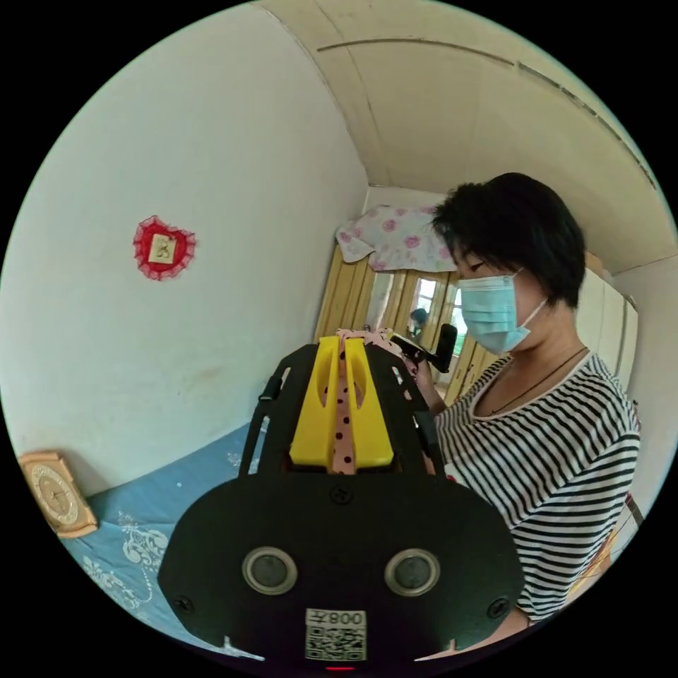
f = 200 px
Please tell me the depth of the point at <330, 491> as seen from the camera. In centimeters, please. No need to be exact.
5cm.

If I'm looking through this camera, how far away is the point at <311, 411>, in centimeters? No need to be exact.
8cm.

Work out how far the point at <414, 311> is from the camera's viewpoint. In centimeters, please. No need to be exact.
201cm.

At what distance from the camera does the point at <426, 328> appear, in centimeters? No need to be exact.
201cm.

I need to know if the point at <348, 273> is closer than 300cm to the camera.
Yes.

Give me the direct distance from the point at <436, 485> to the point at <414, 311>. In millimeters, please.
2135mm.

